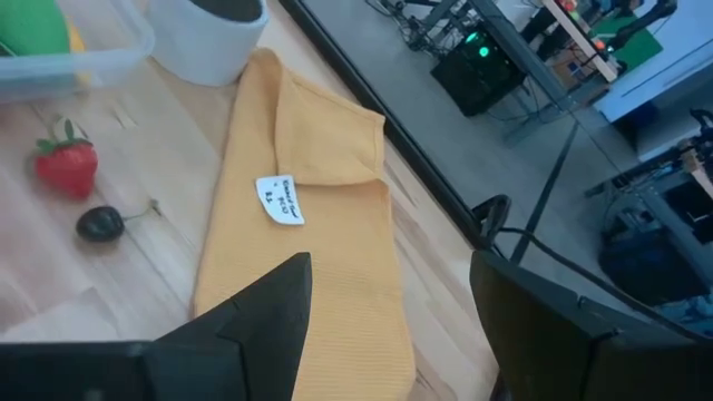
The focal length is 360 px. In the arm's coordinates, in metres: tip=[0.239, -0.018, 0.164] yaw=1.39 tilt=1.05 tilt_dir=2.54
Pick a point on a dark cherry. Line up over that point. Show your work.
Dark cherry: at (100, 224)
Spot straight below the gripper: (211, 350)
Gap right in the image ≈ -0.086 m
Gap up in the image ≈ 0.063 m
Image right, in the arm's axes = (cos(yaw), sin(yaw)) = (cos(1.39), sin(1.39)) = (0.180, 0.984)
Image up, in the arm's axes = (-sin(yaw), cos(yaw)) = (-0.984, 0.180)
Move = gap right * image right + gap up * image up = -0.086 * (0.180, 0.984) + 0.063 * (-0.984, 0.180) = (-0.077, -0.073) m
Target = tip + move = (0.239, -0.018) + (-0.077, -0.073) = (0.162, -0.091) m
Length of the move = sqrt((-0.077)^2 + (-0.073)^2) = 0.106 m
Lined up before moving (within 0.02 m)? 0.106 >= 0.02, so no
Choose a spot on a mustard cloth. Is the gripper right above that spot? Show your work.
Mustard cloth: at (305, 135)
Spot straight below the gripper: (211, 350)
Gap right in the image ≈ 0.048 m
Gap up in the image ≈ 0.209 m
Image right, in the arm's axes = (cos(yaw), sin(yaw)) = (cos(1.39), sin(1.39)) = (0.180, 0.984)
Image up, in the arm's axes = (-sin(yaw), cos(yaw)) = (-0.984, 0.180)
Move = gap right * image right + gap up * image up = 0.048 * (0.180, 0.984) + 0.209 * (-0.984, 0.180) = (-0.197, 0.085) m
Target = tip + move = (0.239, -0.018) + (-0.197, 0.085) = (0.042, 0.067) m
Length of the move = sqrt((-0.197)^2 + 0.085^2) = 0.215 m
Lined up (within 0.02 m)? 0.215 >= 0.02, so no
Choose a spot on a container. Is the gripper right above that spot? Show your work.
Container: at (50, 76)
Spot straight below the gripper: (211, 350)
Gap right in the image ≈ -0.144 m
Gap up in the image ≈ 0.154 m
Image right, in the arm's axes = (cos(yaw), sin(yaw)) = (cos(1.39), sin(1.39)) = (0.180, 0.984)
Image up, in the arm's axes = (-sin(yaw), cos(yaw)) = (-0.984, 0.180)
Move = gap right * image right + gap up * image up = -0.144 * (0.180, 0.984) + 0.154 * (-0.984, 0.180) = (-0.177, -0.114) m
Target = tip + move = (0.239, -0.018) + (-0.177, -0.114) = (0.062, -0.132) m
Length of the move = sqrt((-0.177)^2 + (-0.114)^2) = 0.211 m
Lined up (within 0.02 m)? 0.211 >= 0.02, so no
